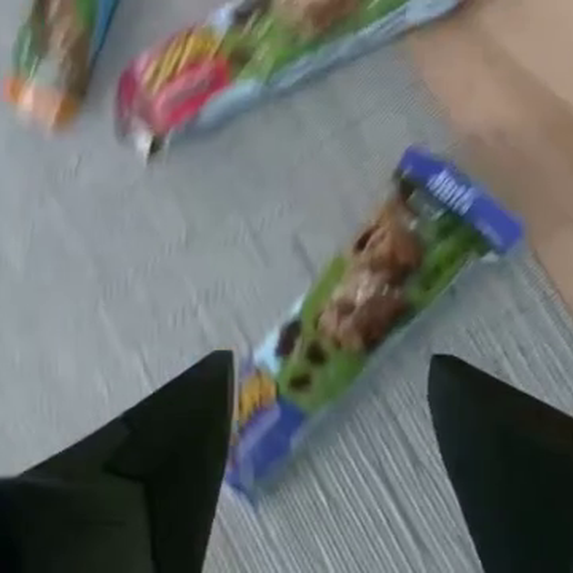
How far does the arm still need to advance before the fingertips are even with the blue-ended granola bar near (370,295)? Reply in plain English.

The blue-ended granola bar near (370,295): 58 mm.

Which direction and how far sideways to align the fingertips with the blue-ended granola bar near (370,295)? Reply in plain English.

It's 14 mm to the right.

